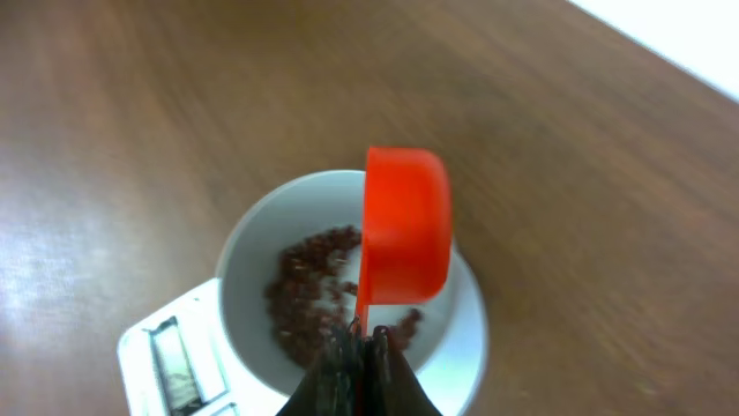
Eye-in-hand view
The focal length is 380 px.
Q: How far off is the beans @ (307,283) from whoever took this picture in mm? A rough figure will do. Leave out the unit.
A: 226
Q: Compute the depth of pixel (90,116) in camera coordinates. [mm] A rough figure will do. Leave out the unit.
A: 377
Q: In this picture, how far from the camera is pixel (148,109) in mm? A rough figure will do. Leave out the unit.
A: 374
Q: Straight-line distance, the beans @ (307,283) to pixel (537,136) in mm? A rough figure will do. Leave out the unit.
A: 229
Q: How far is it from pixel (90,116) over to pixel (646,287) in mm? A rough figure will do. Leave out the unit.
A: 508
Q: Work out whether pixel (295,32) or pixel (646,287) is the more distant one.
A: pixel (295,32)
